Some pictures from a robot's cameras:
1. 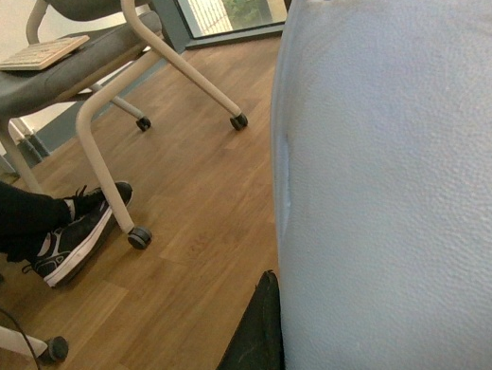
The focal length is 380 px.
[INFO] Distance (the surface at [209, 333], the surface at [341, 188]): 706 mm
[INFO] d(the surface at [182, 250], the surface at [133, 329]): 212 mm
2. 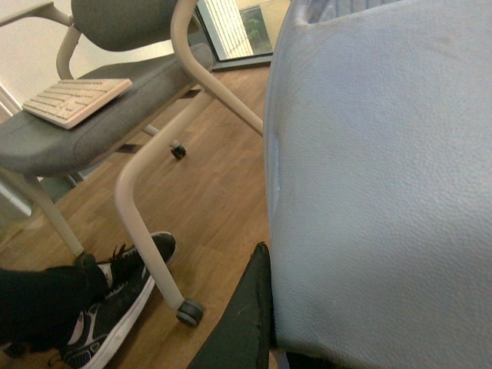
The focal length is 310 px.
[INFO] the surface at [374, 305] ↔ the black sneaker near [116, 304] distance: 686 mm
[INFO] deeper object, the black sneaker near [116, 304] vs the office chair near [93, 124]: the black sneaker
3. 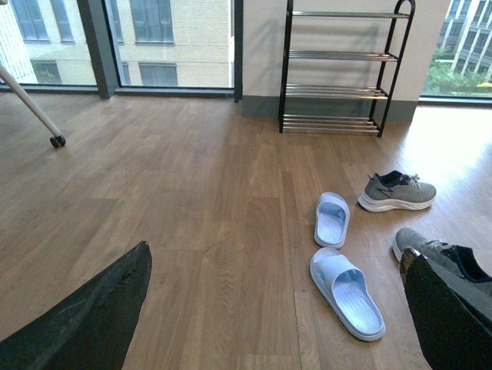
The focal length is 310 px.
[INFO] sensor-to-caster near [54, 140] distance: 1367 mm
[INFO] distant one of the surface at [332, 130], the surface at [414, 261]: the surface at [332, 130]
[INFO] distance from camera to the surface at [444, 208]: 973 mm
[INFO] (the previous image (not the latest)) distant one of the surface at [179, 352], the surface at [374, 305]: the surface at [179, 352]
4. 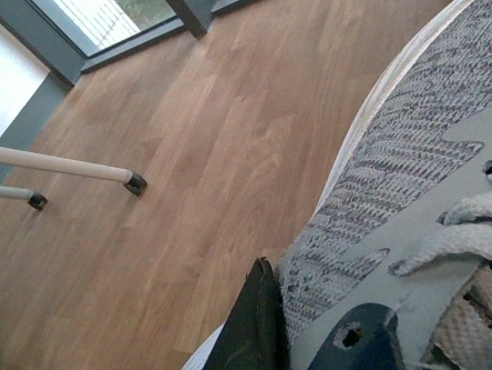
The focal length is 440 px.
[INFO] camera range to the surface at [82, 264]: 1067 mm
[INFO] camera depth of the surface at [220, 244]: 839 mm
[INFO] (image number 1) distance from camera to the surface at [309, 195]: 71 mm
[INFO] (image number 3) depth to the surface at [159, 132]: 1487 mm
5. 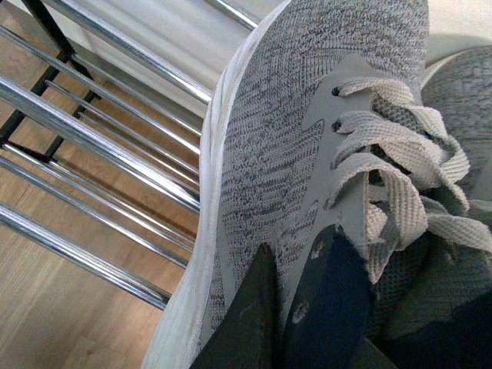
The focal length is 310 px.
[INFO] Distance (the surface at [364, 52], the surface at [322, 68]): 17 mm
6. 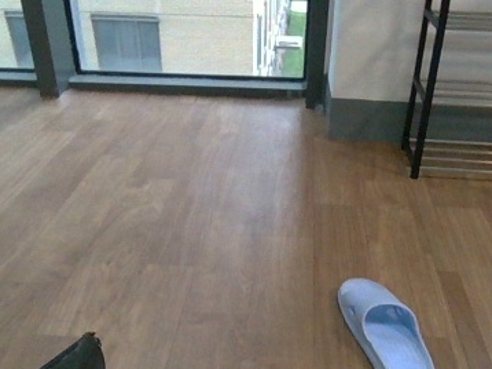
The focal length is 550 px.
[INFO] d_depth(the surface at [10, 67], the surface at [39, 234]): 1009 mm
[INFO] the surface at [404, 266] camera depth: 960 mm
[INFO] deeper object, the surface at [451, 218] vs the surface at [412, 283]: the surface at [451, 218]
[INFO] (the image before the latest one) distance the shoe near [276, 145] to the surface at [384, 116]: 36 mm
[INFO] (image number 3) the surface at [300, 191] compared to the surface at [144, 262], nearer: the surface at [144, 262]
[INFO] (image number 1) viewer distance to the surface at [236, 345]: 63 mm
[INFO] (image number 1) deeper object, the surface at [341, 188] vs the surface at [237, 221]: the surface at [237, 221]
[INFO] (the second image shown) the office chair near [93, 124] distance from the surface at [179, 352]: 482 mm
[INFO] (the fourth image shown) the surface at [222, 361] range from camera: 69 mm
